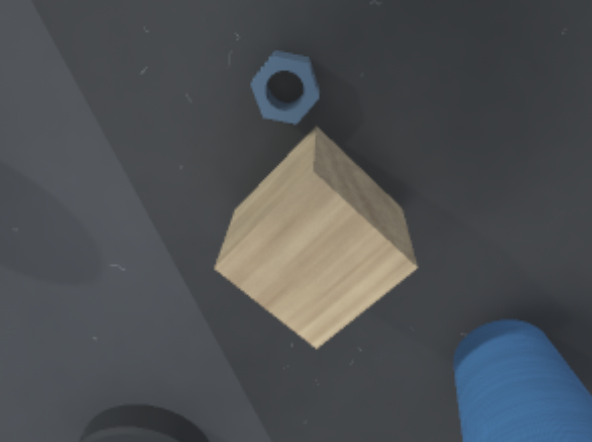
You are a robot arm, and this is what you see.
point-to-point distance point [47, 107]–the block at pixel [318, 241] (cm) = 14.6
point-to-point distance the nut at pixel [275, 105]–point [588, 128] (cm) = 14.0
point-to-point distance point [455, 287]–point [542, 313] (cm) = 5.1
